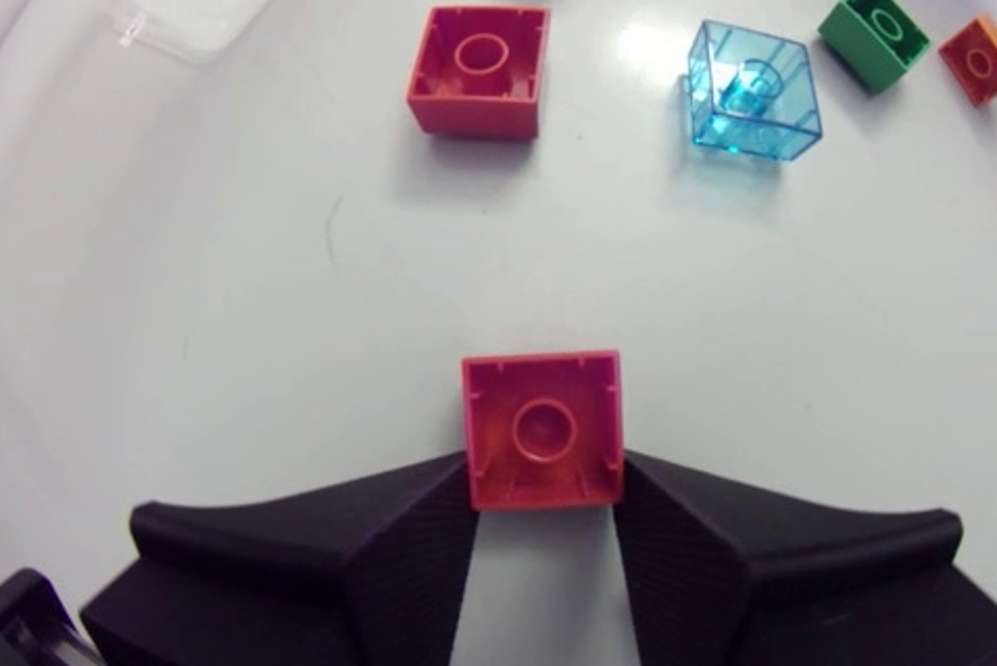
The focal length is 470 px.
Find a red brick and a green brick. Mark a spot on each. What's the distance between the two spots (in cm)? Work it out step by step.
Red brick: pixel (545, 422), depth ≈ 10.0 cm
Green brick: pixel (874, 36), depth ≈ 10.0 cm
Gap in the image plane ≈ 15.4 cm
Depth gap = 10.0 - 10.0 = 0.0 cm
Distance = √(gap in the image plane² + depth gap²) = √(15.4² + 0.0²) = 15.4 cm
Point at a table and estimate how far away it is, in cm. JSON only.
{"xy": [149, 307], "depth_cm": 11.9}
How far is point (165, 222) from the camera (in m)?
0.120
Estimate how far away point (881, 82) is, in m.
0.112
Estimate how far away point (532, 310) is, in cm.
11.8
